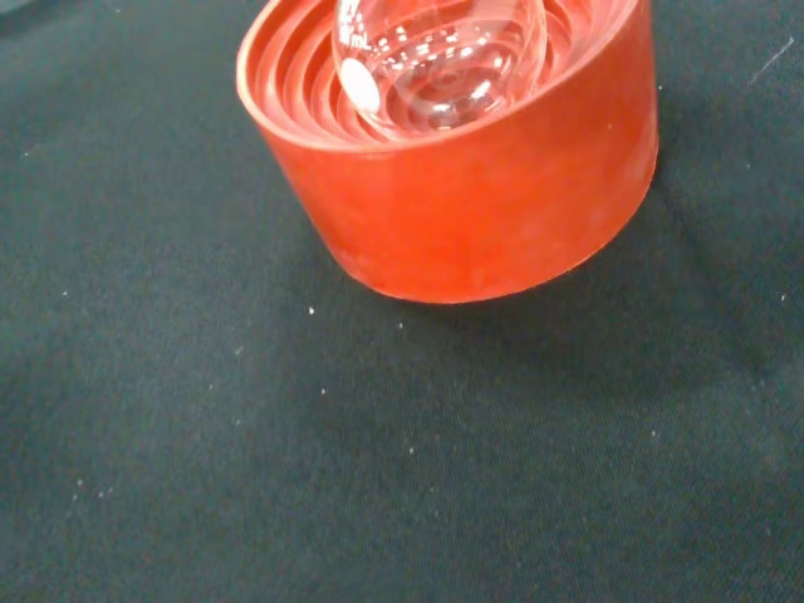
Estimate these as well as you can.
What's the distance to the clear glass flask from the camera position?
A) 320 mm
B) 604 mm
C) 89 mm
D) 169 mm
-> D)
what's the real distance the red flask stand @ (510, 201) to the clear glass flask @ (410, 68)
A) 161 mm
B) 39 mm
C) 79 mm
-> B)
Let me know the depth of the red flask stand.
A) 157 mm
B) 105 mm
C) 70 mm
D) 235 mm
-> A)
